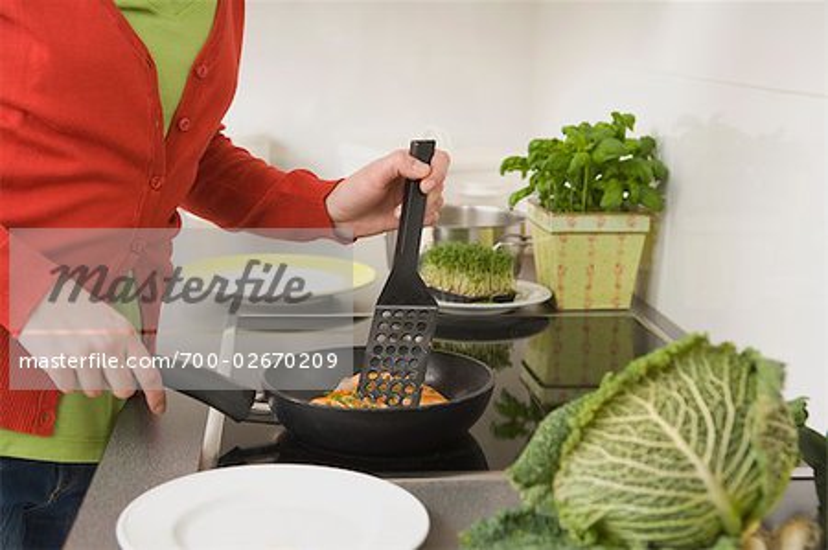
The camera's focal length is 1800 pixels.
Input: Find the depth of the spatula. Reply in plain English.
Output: The spatula has a depth from the camera of 6.2 ft.
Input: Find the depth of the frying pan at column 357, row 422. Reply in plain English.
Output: The frying pan at column 357, row 422 has a depth from the camera of 5.7 ft.
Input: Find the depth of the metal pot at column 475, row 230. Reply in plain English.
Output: The metal pot at column 475, row 230 has a depth from the camera of 8.3 ft.
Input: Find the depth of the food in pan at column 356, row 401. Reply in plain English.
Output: The food in pan at column 356, row 401 has a depth from the camera of 6.0 ft.
